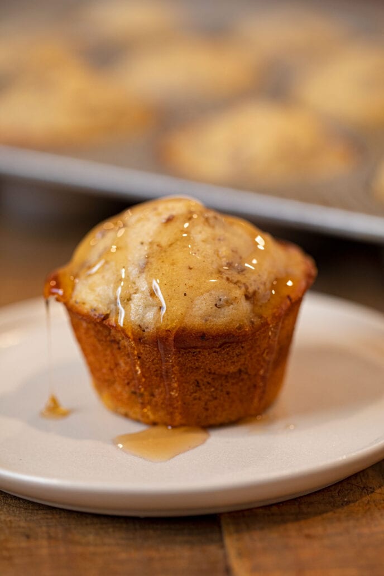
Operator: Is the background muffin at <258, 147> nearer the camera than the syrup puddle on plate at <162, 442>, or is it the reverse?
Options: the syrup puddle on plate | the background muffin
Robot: the syrup puddle on plate
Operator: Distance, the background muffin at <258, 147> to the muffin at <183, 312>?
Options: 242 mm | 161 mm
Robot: 161 mm
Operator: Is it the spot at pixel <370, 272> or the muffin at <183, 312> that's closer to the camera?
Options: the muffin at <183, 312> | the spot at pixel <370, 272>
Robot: the muffin at <183, 312>
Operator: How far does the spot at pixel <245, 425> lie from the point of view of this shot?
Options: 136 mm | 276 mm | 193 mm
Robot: 276 mm
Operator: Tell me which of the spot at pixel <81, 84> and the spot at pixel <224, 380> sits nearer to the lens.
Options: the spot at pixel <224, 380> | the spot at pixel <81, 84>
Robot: the spot at pixel <224, 380>
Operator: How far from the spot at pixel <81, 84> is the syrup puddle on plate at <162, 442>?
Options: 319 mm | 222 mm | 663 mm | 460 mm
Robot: 222 mm
